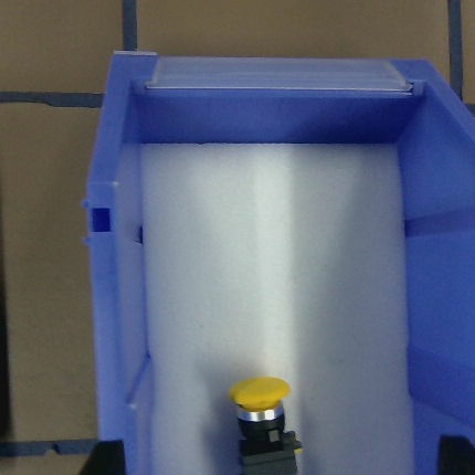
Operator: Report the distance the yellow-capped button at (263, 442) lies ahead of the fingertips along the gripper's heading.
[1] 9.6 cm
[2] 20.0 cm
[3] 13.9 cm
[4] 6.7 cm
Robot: 3
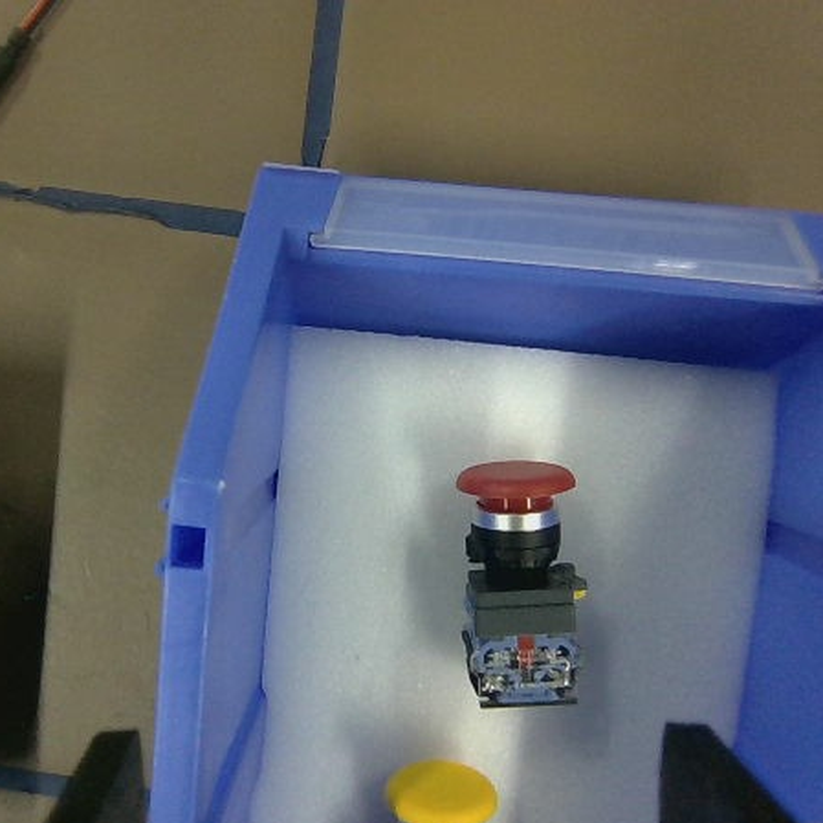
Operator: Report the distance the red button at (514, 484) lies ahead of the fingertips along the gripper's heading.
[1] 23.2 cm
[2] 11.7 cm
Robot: 2
